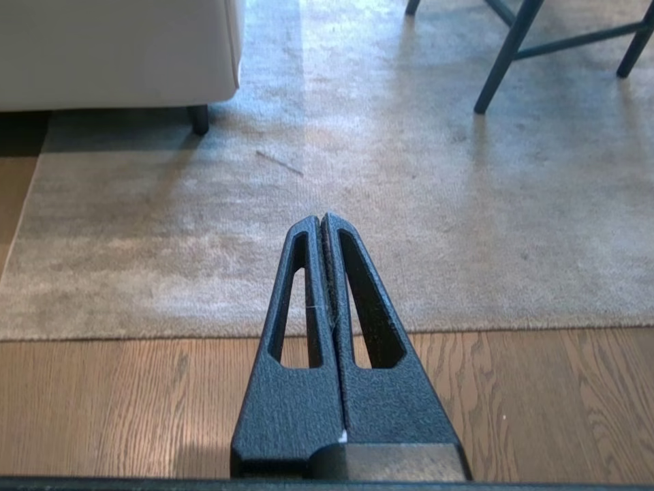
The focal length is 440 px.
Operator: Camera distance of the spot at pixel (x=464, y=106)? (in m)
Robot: Around 1.015 m.
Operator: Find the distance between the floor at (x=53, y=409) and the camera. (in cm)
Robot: It's about 65.3 cm away.
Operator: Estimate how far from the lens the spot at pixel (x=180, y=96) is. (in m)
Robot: About 0.756 m.
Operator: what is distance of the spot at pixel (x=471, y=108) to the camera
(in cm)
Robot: The camera is 101.2 cm from the spot at pixel (x=471, y=108).
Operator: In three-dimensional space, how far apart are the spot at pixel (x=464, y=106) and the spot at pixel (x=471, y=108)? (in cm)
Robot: Around 1.5 cm.
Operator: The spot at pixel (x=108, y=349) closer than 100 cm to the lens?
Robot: Yes.
